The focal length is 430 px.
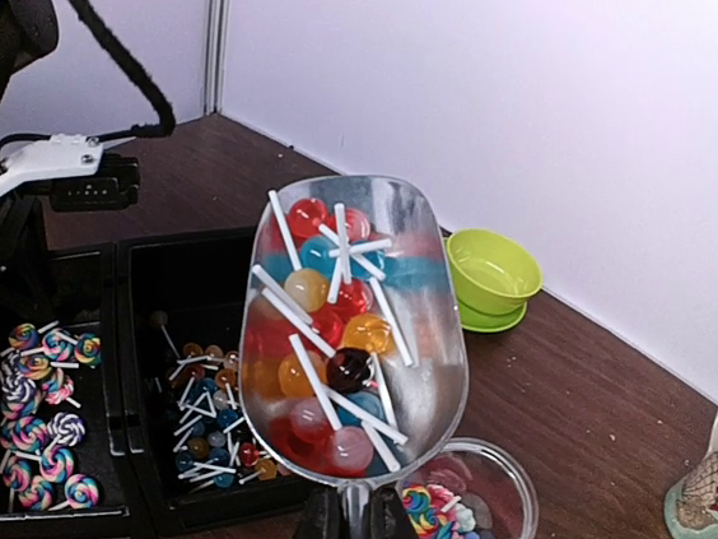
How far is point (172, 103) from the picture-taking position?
72.1 centimetres

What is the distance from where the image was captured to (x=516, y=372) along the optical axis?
0.410m

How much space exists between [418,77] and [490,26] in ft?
0.399

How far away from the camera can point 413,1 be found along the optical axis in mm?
475

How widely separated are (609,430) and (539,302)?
0.605ft

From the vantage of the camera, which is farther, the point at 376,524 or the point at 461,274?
the point at 461,274

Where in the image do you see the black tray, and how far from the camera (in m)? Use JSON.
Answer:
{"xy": [129, 389], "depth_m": 0.195}

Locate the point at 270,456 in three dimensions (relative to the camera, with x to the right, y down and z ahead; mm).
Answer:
(-56, 119, 254)

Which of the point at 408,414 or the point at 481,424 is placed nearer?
the point at 408,414

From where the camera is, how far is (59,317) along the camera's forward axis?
25.9cm

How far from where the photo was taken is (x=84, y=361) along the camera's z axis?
0.257 m

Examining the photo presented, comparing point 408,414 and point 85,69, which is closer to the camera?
point 408,414

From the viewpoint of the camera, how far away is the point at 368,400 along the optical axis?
107 mm

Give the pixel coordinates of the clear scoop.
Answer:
(425, 353)

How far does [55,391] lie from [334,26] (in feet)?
1.864

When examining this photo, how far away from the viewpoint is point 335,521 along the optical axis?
75mm

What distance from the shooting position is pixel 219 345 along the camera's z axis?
0.299 meters

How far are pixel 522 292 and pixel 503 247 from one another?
0.061 meters

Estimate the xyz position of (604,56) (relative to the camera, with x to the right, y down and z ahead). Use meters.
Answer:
(0.265, -0.229, 0.376)
